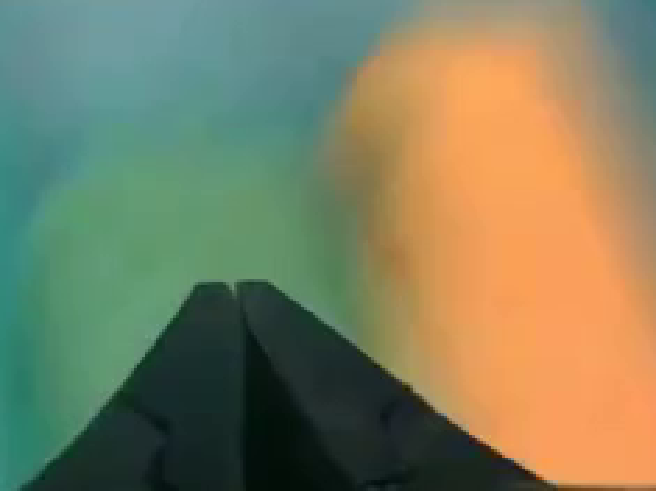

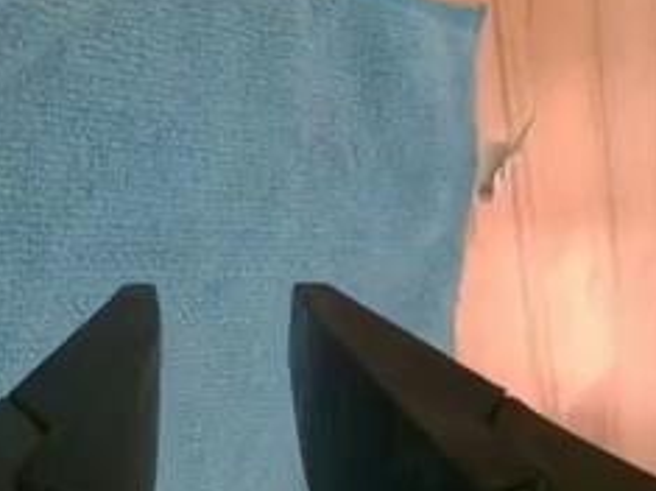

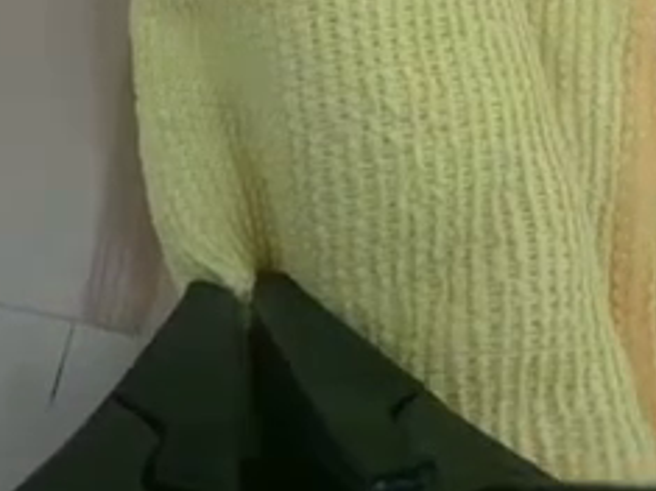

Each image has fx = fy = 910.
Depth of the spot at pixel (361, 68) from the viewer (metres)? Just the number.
0.097
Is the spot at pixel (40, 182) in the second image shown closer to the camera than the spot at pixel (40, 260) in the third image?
no
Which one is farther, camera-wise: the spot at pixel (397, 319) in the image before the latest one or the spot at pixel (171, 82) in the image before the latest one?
spot at pixel (397, 319) in the image before the latest one
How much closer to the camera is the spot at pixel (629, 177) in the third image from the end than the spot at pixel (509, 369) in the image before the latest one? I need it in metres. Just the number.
0.116
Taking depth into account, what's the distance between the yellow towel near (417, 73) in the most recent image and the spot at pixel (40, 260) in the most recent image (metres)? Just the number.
0.047
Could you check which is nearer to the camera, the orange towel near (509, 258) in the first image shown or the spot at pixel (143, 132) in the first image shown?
orange towel near (509, 258) in the first image shown
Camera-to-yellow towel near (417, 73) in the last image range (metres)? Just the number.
0.098
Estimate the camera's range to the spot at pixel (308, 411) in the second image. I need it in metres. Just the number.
0.101
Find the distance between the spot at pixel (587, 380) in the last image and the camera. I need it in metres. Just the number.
0.102
